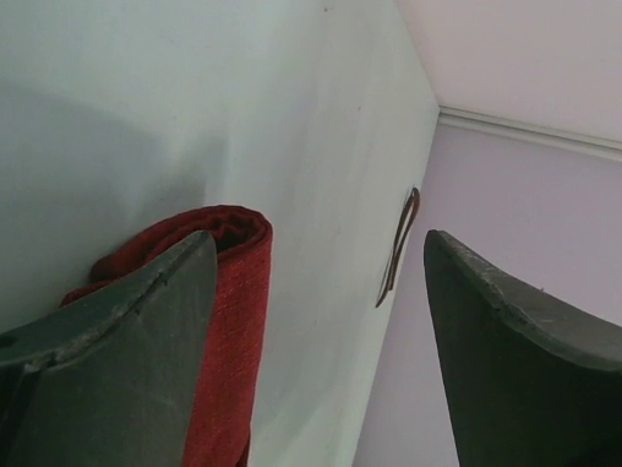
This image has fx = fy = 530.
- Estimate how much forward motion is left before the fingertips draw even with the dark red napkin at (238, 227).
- 1.6 cm
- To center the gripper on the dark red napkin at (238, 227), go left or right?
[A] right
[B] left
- B
